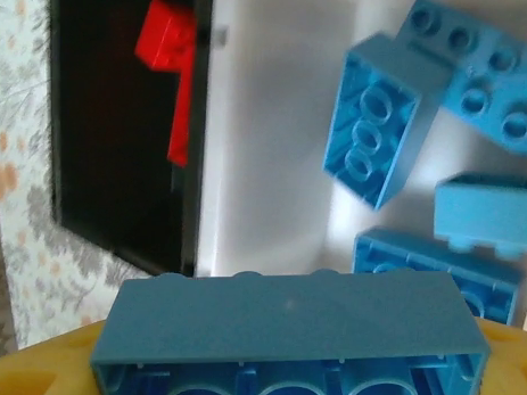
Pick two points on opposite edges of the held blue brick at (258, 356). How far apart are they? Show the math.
True span: about 6.3 cm
Edges: (92, 356), (488, 356)
Apparent span = 488 - 92 = 396 px
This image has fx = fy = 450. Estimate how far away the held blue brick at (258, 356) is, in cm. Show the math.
Distance from the camera = focal length * true span / apparent span = 450 * 6.3 / 396 = 7.2 cm
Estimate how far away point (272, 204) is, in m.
0.174
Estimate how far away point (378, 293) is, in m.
0.078
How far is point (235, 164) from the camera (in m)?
0.155
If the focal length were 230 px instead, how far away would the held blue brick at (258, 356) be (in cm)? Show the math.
Distance from the camera = focal length * true span / apparent span = 230 * 6.3 / 396 = 3.7 cm
